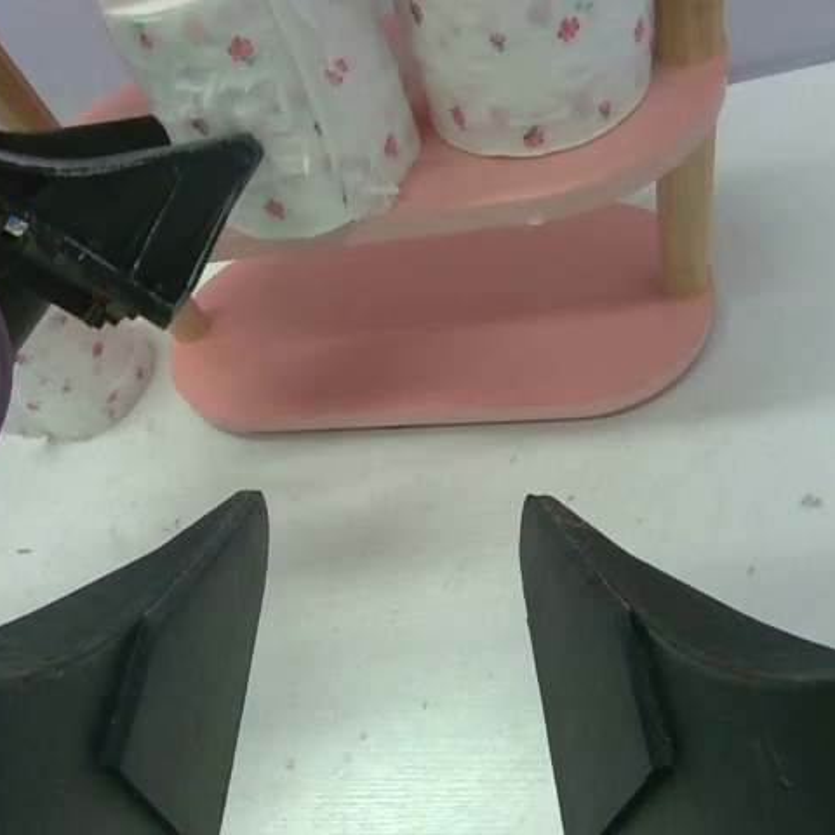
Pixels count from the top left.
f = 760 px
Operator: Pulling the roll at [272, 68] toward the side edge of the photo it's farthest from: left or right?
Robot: right
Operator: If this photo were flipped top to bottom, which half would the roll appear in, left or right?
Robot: left
